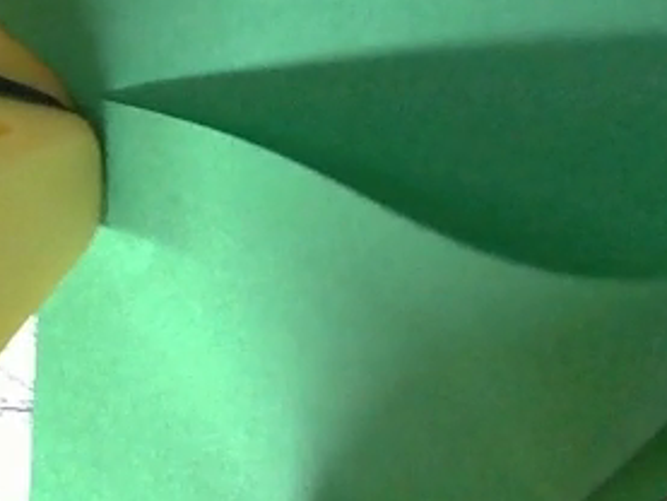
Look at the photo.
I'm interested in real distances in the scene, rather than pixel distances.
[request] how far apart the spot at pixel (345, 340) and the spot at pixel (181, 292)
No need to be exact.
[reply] ~2cm
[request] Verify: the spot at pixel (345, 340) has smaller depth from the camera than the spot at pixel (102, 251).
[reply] Yes.
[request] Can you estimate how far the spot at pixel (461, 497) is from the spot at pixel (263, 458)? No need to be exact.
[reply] About 2cm.
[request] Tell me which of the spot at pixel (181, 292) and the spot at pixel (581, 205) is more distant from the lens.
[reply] The spot at pixel (181, 292) lies farther out.
